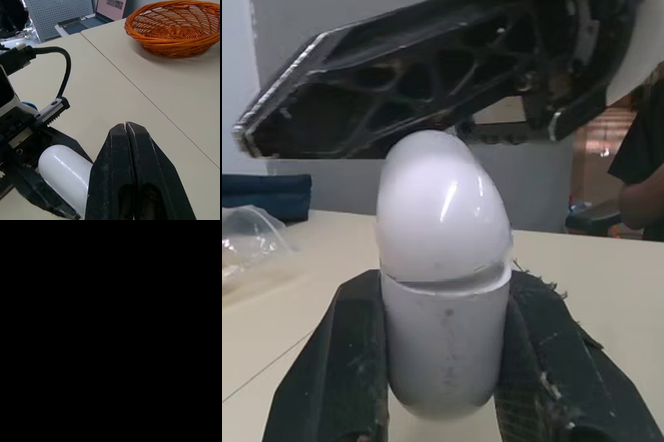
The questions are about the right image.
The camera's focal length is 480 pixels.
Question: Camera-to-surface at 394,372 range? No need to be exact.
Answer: 3 inches

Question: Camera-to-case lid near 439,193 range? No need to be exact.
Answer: 3 inches

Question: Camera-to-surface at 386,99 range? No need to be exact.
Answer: 4 inches

